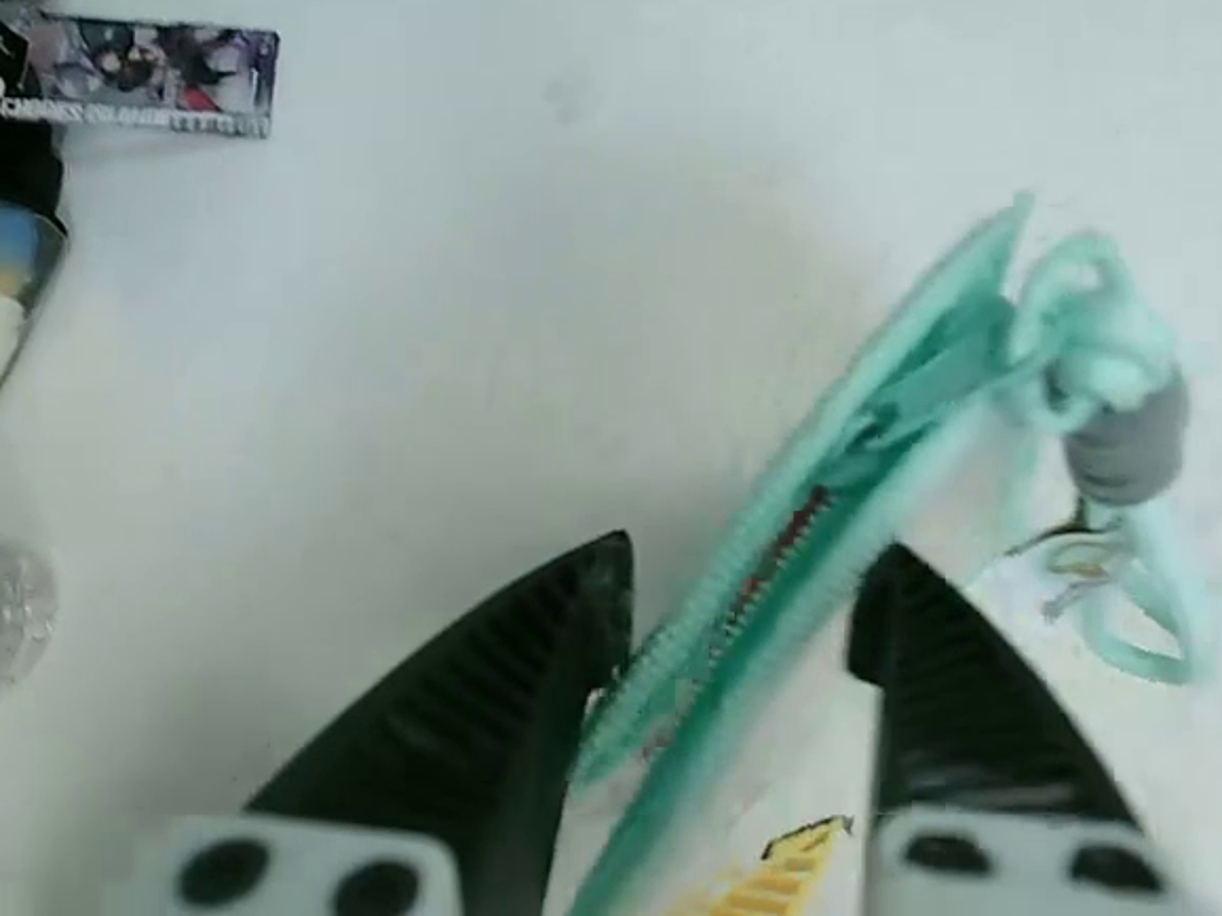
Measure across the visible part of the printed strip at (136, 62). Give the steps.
Physical span ≈ 4.4 cm
Edges: (130, 125), (140, 22)
Span in pixels = sqrt((140 - 130)^2 + (125 - 22)^2) = 103 px
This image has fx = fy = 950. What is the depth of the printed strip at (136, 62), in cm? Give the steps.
Distance = focal length * physical span / span in pixels = 950 * 4.4 / 103 = 40.6 cm
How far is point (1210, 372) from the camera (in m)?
0.290
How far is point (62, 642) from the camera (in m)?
0.367
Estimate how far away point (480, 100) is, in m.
0.369
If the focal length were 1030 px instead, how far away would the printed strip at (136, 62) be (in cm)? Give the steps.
Distance = focal length * physical span / span in pixels = 1030 * 4.4 / 103 = 44.0 cm
